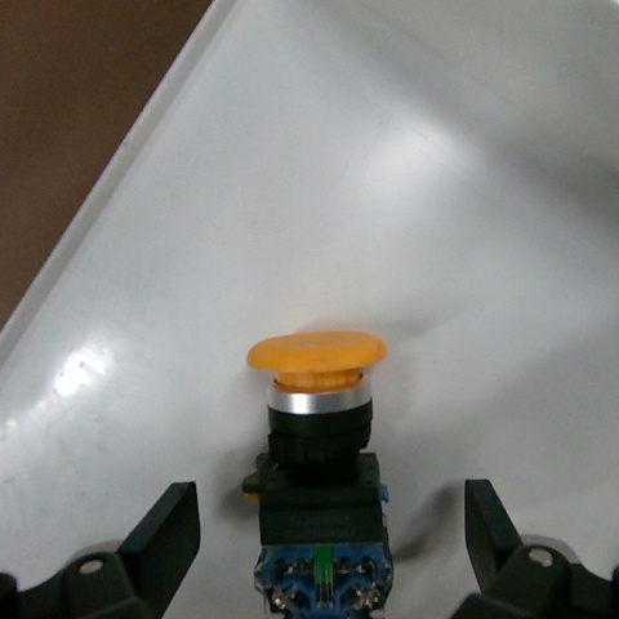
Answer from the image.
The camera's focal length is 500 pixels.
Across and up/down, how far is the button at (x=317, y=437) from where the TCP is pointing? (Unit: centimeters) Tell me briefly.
About 0.1 cm left and 3.1 cm up.

